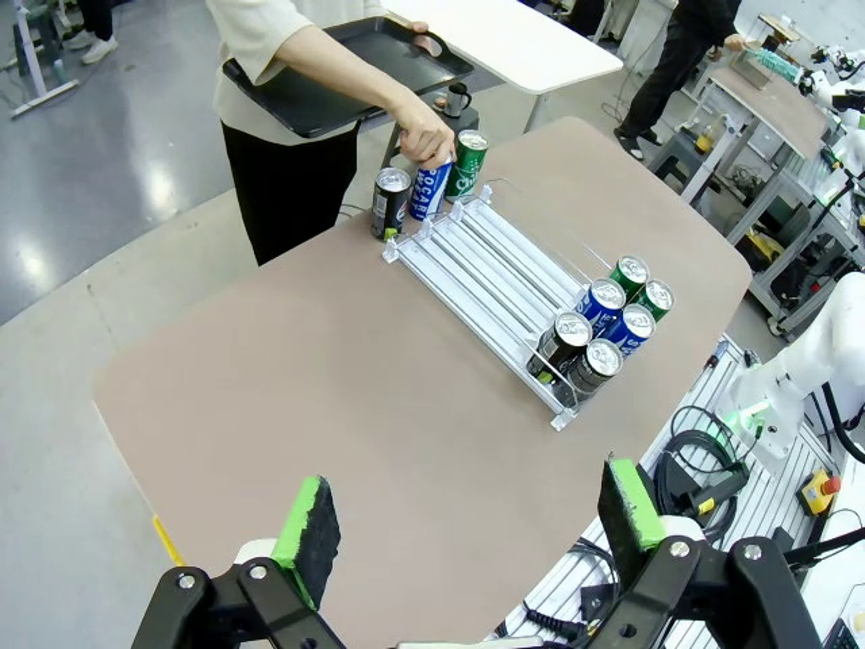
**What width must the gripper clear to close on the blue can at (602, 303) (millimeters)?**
63 millimeters

